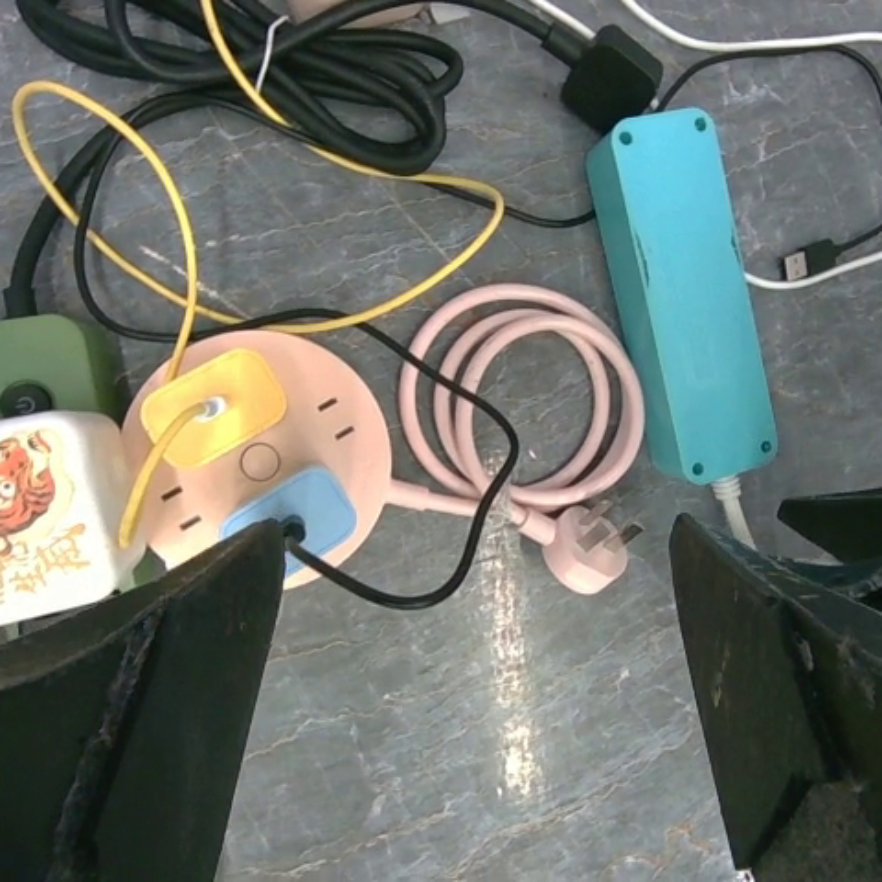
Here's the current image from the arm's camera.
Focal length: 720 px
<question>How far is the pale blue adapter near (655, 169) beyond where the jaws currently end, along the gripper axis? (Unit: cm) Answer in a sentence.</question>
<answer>Projected onto the approach axis, the distance from the fingertips to the pale blue adapter near (655, 169) comes to 20.4 centimetres.</answer>
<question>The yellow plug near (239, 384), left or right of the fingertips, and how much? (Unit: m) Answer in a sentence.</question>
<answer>With respect to the gripper tips, the lateral displacement of the yellow plug near (239, 384) is 0.076 metres to the left.</answer>
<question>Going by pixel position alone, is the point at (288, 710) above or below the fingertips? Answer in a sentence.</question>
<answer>In the 2D image, the point at (288, 710) is below the fingertips.</answer>
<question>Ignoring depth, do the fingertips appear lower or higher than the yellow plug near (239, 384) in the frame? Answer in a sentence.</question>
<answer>In the frame, the fingertips appear lower than the yellow plug near (239, 384).</answer>
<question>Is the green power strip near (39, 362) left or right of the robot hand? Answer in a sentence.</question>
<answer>The lateral correction needed for the green power strip near (39, 362) is to the left.</answer>
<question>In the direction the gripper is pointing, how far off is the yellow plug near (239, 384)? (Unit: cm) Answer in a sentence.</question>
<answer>In the pointing direction, the distance still to close between the jaws and the yellow plug near (239, 384) is 8.0 centimetres.</answer>
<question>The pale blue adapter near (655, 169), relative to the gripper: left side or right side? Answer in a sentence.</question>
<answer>Measured against the claw, the pale blue adapter near (655, 169) lies right.</answer>
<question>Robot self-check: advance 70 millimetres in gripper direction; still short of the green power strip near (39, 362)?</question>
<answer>Yes</answer>
